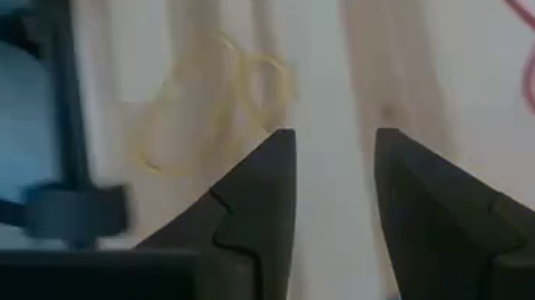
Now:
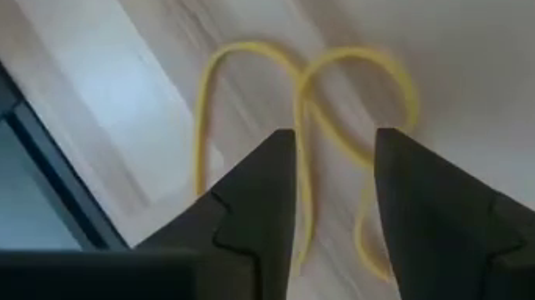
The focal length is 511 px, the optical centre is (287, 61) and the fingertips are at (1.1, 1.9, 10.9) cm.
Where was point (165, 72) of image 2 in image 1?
[170, 35]
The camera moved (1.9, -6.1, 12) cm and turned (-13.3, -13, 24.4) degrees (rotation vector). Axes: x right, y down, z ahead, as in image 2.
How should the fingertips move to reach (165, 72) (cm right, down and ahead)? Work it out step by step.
Same point in image 1: (170, 35)
Lens distortion: small
Corrected for the turn = (170, 35) rotated by (13.3, 13, -24.4) degrees = (258, -55)
Disparity in y = -55 - 72 = -127 px
Pixels from centre = -55 - 61 = -116 px
Depth = (focal length * move down - pixels from centre * move ahead) / disparity = (511 * (-6.1) - (-116) * 12) / (-127) = (-3117.1 - (-1392)) / (-127) = -1725.1 / (-127) = 13.6 cm
Right of the camera = (x - centre x) * depth / focal length = (165 - 287) * 13.6 / 511 = -3.2 cm
Down from the camera = (y - centre y) * depth / focal length = (72 - 61) * 13.6 / 511 = 0.3 cm
From the fingertips = (right, down, depth) - fingertips = (-3.2, 0.3, 13.6) - (1.1, 1.9, 10.9) = (-4.3, -1.6, 2.7) cm
Between the fingers? no
